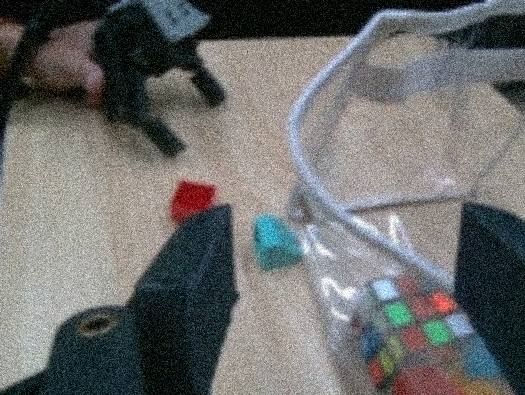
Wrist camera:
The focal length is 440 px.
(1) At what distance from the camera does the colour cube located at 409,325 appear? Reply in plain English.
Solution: Somewhere near 26.4 centimetres.
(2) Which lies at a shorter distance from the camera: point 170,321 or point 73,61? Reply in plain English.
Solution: The closer one is point 170,321.
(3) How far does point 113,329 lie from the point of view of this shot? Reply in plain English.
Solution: About 6.6 centimetres from the camera.
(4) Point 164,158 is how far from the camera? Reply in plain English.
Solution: About 43.6 centimetres from the camera.
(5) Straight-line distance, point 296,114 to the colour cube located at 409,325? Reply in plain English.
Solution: My estimate is 16.3 centimetres.
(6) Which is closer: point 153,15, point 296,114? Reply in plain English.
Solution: Going with point 296,114.
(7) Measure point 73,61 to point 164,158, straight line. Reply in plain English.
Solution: 11.5 centimetres or so.
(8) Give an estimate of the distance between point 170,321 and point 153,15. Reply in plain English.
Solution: Roughly 35.2 centimetres.
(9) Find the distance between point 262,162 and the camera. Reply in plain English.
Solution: Around 44.3 centimetres.
